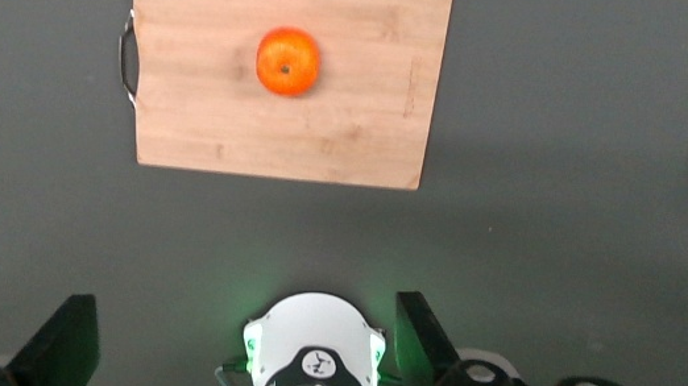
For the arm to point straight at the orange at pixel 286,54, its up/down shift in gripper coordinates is 0.109 m up.
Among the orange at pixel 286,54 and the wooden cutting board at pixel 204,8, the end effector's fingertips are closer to the orange.
